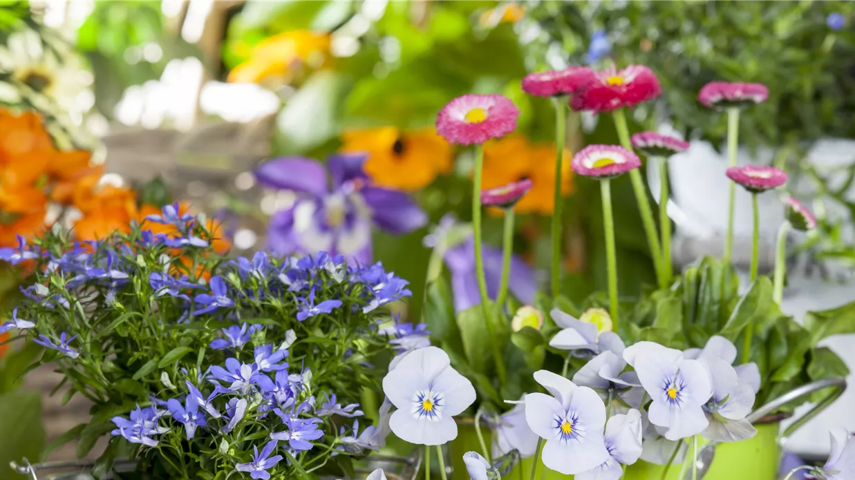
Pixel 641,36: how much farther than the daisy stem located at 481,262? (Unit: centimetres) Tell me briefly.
Close to 23.7 centimeters.

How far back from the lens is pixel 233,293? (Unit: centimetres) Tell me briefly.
That's 73.4 centimeters.

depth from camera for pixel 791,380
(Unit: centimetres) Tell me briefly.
80.9 centimeters.

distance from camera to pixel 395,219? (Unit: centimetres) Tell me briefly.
It's about 108.5 centimeters away.

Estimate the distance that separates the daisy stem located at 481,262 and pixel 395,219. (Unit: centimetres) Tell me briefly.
Somewhere around 33.7 centimeters.

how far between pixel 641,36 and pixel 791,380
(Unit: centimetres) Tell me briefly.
It's about 27.7 centimeters.

